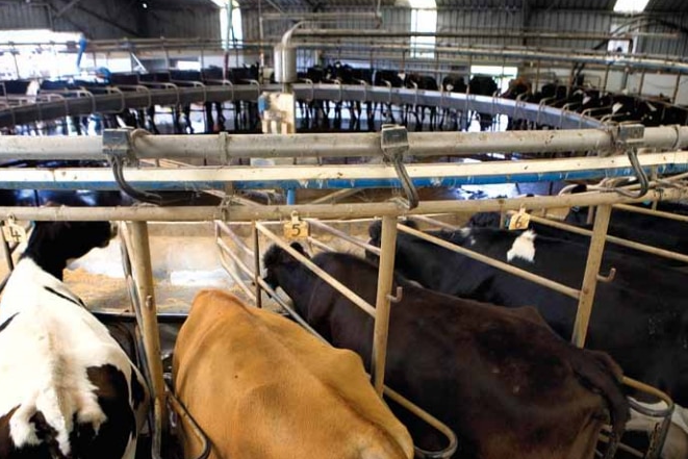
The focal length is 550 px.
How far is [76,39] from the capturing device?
19402 mm

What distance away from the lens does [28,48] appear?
711 inches

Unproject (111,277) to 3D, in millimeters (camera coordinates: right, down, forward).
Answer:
(-2011, 415, 4795)

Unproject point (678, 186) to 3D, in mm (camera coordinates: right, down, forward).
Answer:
(1122, -143, 1854)

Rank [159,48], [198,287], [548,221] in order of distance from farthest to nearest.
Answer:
[159,48], [198,287], [548,221]

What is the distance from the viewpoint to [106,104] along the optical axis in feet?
27.1

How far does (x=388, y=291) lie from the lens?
1708 mm

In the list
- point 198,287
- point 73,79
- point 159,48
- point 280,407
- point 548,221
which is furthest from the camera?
point 159,48

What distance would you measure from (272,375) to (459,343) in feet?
2.53

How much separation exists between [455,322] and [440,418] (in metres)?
0.38

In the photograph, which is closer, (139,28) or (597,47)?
(597,47)

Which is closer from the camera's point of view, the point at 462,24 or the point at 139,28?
the point at 462,24

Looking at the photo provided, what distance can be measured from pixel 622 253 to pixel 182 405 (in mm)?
2549

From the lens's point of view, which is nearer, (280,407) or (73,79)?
(280,407)

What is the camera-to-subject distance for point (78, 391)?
1.74 metres

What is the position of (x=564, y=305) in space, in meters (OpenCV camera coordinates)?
(1.11, 0.38, 2.78)

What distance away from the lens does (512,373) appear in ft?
6.22

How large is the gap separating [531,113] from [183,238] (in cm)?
517

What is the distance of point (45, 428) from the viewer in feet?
5.21

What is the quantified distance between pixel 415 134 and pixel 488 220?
9.38ft

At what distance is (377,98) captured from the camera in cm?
993

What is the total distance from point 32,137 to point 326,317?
1.62 metres

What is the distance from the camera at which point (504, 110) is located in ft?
27.5
